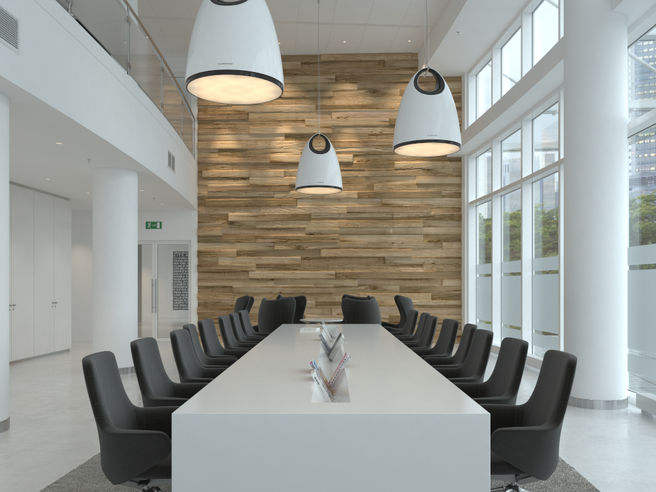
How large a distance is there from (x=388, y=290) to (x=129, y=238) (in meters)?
6.62

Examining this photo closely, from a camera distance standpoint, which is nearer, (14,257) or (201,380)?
(201,380)

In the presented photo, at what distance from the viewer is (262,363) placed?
4.62m

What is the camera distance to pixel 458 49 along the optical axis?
12.7m

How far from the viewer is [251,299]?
11528 millimetres

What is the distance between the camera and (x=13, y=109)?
20.4ft

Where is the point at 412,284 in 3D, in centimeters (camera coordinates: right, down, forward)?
(195, 90, 1405)

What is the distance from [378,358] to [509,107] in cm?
674

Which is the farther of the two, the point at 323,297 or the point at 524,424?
the point at 323,297

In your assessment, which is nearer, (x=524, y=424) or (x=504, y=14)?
(x=524, y=424)

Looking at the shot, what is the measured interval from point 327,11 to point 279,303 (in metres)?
6.05

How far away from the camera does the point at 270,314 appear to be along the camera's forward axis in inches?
388

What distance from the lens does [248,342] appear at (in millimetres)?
7711

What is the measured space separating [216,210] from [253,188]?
100cm

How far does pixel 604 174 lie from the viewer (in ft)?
21.7

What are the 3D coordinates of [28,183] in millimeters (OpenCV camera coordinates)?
(-5167, -1079, 10603)

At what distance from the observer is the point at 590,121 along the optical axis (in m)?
6.71

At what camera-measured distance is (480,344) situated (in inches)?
195

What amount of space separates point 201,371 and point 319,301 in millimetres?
8982

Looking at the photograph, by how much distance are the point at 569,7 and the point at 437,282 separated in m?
7.86

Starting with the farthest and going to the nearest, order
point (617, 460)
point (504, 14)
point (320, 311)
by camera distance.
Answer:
point (320, 311) → point (504, 14) → point (617, 460)

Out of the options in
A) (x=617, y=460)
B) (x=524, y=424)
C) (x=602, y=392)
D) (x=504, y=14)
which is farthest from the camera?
(x=504, y=14)

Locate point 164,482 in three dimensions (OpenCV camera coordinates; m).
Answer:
(-0.87, 1.26, 3.17)
